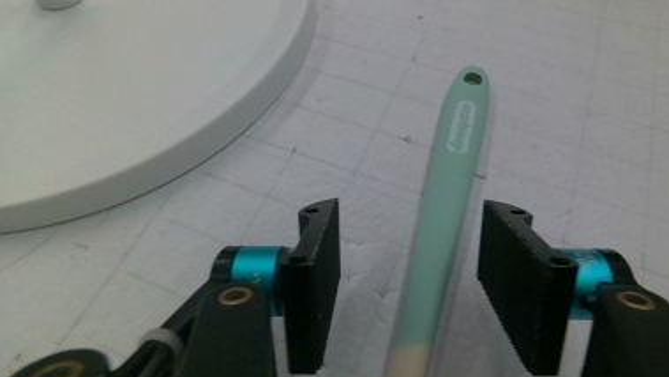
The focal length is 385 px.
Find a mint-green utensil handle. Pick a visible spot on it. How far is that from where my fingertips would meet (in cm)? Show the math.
Where the fingertips would meet: at (406, 237), depth ≈ 11.4 cm
Mint-green utensil handle: at (445, 202), depth ≈ 11.8 cm
Ahead = object depth − fingertip depth = 11.8 − 11.4 = 0.4 cm
Right of the fingertips ≈ 1.2 cm
Down from the fingertips ≈ -1.0 cm
Straight-line distance = √(ahead² + right² + down²) = √(0.4² + 1.2² + (-1.0)²) = 1.6 cm
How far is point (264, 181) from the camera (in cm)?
13.0
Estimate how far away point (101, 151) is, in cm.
12.2
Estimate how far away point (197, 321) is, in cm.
6.0
